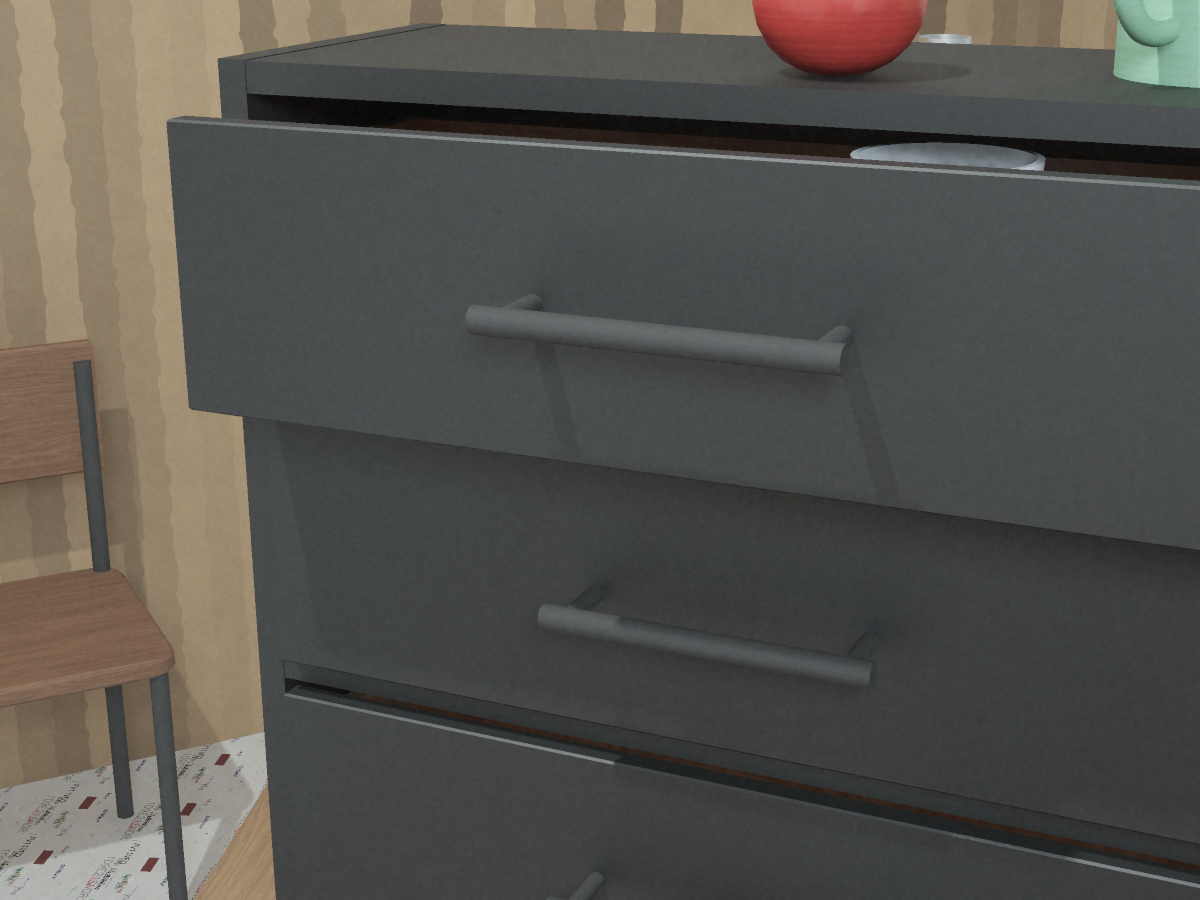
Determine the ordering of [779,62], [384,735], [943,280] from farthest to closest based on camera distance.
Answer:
[384,735]
[779,62]
[943,280]

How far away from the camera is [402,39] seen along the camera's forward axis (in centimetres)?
87.4

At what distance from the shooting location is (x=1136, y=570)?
0.679 metres

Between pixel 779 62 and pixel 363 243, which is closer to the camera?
pixel 363 243

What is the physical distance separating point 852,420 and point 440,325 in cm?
16.7

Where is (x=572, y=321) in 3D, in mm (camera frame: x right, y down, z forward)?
(-10, -45, 647)

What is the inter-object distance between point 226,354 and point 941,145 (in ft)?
0.997

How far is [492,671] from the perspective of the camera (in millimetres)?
815

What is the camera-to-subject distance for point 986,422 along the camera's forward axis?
62.9cm

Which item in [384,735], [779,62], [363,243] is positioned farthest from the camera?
[384,735]

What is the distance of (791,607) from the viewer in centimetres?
74.3

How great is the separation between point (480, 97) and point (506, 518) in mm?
178

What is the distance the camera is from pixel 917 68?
0.750 metres

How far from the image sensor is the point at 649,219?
66.0 centimetres

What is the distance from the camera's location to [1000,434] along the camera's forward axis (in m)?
0.628

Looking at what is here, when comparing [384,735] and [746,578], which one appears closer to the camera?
[746,578]

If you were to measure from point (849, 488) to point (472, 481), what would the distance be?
0.643ft

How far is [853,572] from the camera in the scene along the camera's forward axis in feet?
2.386

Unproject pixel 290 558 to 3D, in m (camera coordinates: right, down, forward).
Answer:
(-0.143, 0.050, 0.843)

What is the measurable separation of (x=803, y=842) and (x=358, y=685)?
0.227 m

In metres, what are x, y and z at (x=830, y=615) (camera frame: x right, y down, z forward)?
(0.093, 0.067, 0.737)

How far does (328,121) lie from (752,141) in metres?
0.199
